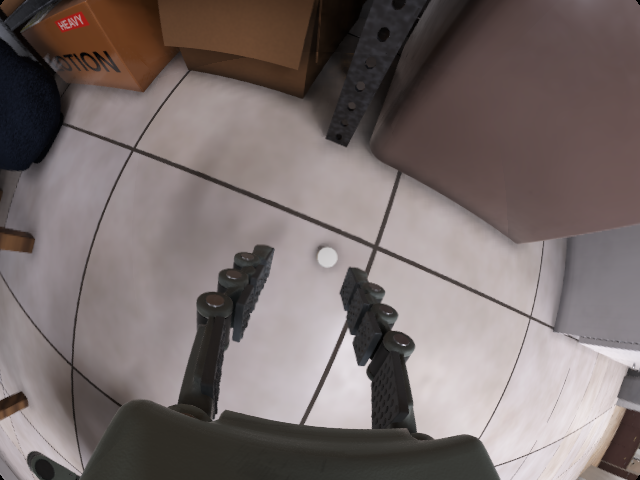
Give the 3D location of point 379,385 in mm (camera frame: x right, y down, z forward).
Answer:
(24, 59, 82)

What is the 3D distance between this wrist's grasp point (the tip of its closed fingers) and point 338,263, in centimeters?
18.8

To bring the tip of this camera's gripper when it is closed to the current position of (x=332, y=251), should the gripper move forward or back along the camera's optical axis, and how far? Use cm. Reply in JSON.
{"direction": "forward", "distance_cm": 17.4}

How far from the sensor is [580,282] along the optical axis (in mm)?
353

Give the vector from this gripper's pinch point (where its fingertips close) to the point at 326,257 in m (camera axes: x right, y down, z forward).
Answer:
(0.016, -0.004, 0.171)

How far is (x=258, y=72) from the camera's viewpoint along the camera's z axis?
12.38 inches

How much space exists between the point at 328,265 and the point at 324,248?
2.3 cm

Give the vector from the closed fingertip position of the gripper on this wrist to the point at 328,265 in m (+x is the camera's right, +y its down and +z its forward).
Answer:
(0.019, 0.007, 0.171)

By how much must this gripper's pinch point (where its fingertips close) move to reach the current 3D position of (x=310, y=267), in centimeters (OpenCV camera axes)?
(-0.5, 1.0, 17.9)

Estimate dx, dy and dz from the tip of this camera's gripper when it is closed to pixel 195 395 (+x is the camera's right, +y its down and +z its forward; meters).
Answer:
(-0.027, 0.016, -0.096)

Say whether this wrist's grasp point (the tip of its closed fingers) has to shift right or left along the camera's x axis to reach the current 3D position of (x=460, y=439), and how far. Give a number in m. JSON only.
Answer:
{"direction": "right", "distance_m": 0.040}

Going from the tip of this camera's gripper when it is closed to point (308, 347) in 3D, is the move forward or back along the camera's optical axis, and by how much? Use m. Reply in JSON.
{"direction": "forward", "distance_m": 0.165}

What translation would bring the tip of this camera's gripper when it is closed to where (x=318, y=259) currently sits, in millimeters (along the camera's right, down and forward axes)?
(6, -2, 170)

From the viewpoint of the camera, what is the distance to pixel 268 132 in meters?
0.34

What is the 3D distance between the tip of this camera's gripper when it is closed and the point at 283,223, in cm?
19.2

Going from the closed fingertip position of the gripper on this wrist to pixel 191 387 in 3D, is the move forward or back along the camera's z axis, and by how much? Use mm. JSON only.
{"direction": "back", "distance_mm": 95}

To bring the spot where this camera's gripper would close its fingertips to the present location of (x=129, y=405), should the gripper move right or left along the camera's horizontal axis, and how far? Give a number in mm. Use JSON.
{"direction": "left", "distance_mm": 27}

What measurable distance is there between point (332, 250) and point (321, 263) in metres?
0.02

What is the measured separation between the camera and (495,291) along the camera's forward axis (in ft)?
1.21

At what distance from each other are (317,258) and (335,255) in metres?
0.03
